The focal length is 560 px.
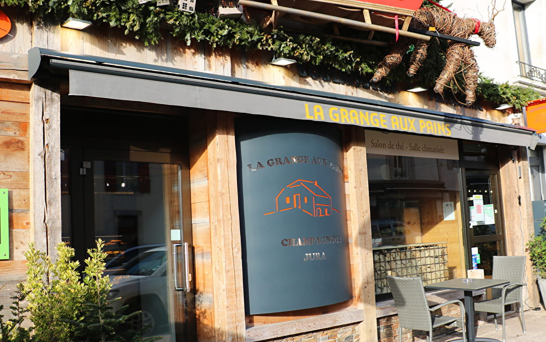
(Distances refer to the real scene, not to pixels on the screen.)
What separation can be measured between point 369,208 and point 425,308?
1.48 meters

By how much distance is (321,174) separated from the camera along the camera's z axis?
6.15 metres

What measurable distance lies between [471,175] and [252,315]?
4.96 metres

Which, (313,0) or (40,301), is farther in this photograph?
(313,0)

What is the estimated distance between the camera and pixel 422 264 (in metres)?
8.16

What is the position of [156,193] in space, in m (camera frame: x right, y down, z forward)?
(-1.20, 0.23, 5.84)

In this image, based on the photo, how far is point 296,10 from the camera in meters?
5.71

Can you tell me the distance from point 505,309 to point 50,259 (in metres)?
7.38

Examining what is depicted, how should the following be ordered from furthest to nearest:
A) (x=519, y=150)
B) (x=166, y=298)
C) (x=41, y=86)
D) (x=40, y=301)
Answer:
(x=519, y=150)
(x=166, y=298)
(x=41, y=86)
(x=40, y=301)

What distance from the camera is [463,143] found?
8806 millimetres

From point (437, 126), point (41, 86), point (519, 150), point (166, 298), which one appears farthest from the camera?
point (519, 150)

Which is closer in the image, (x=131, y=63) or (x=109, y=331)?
(x=109, y=331)

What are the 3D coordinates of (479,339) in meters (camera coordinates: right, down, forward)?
(2.47, 2.01, 6.55)

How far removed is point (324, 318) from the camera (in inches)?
238

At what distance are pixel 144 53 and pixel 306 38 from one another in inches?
71.3

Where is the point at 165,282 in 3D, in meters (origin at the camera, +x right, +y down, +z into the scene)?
(-1.09, 1.14, 5.75)

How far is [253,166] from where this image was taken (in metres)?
5.76

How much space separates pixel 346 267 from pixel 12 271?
11.3 feet

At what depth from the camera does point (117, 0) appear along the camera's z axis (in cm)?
492

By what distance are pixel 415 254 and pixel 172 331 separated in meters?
3.94

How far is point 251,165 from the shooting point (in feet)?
18.9

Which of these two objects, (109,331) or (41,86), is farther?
(41,86)

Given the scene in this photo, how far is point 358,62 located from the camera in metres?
6.71
